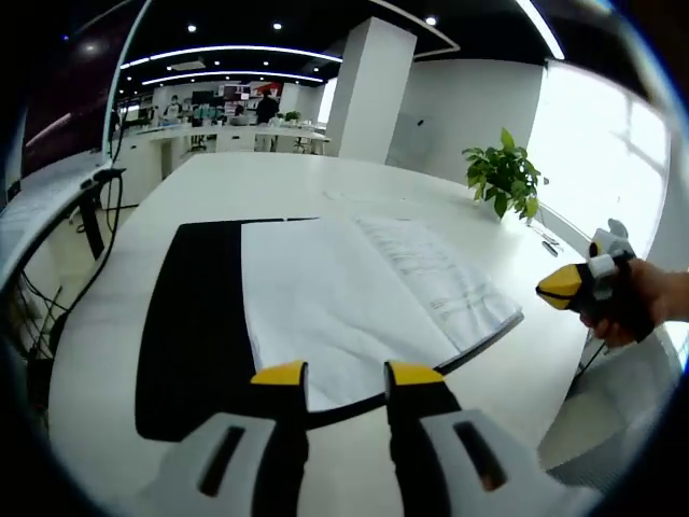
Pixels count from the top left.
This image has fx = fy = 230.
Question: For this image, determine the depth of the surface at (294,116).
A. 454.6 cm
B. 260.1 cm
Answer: A

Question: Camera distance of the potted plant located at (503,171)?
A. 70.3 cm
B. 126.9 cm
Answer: A

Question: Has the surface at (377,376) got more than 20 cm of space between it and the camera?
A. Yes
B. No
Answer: B

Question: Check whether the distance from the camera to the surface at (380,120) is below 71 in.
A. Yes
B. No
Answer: B

